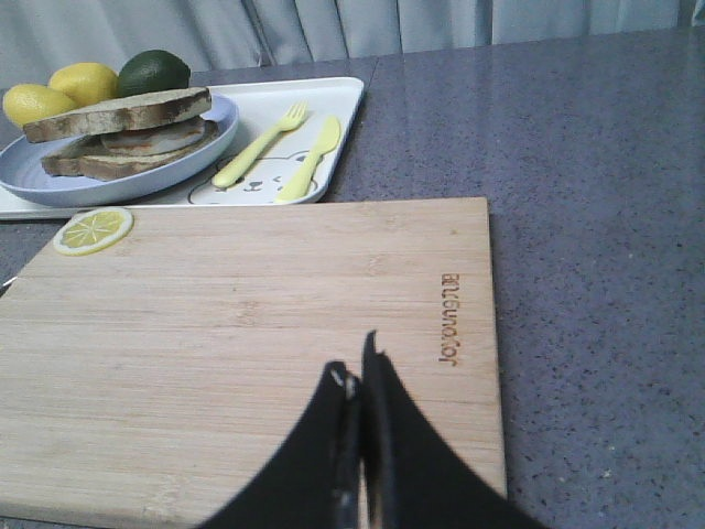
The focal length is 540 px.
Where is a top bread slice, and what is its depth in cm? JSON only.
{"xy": [155, 109], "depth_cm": 45.0}
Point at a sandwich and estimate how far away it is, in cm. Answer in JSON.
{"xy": [133, 135], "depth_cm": 47.3}
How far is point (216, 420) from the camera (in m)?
0.261
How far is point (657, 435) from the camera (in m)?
0.242
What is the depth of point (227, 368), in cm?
28.7
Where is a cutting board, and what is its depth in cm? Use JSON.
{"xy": [165, 355], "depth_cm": 30.1}
